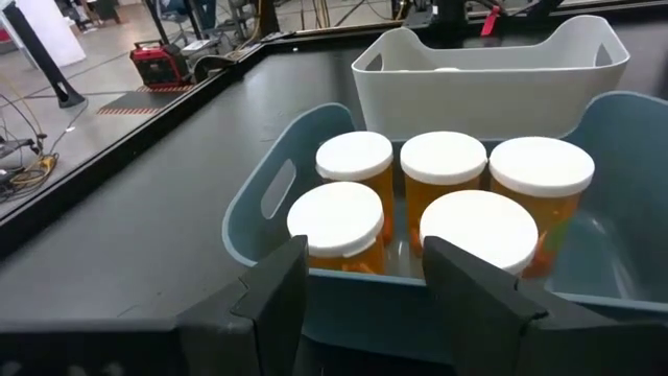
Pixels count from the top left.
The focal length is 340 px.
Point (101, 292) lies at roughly 21.5 cm from the camera.
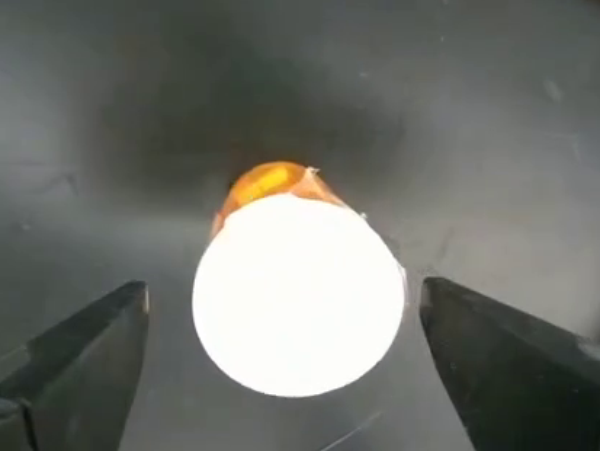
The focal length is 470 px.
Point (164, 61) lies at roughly 14.6 cm from the camera.
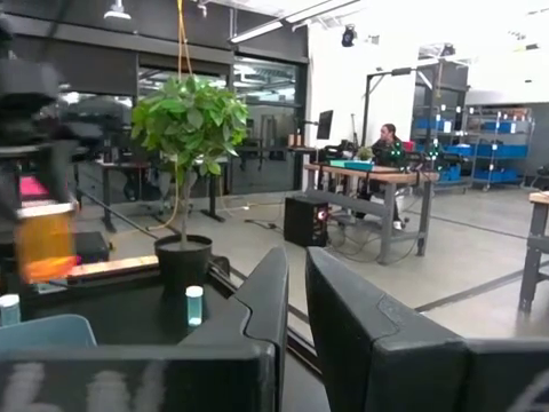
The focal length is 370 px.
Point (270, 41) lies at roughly 509.8 cm from the camera.
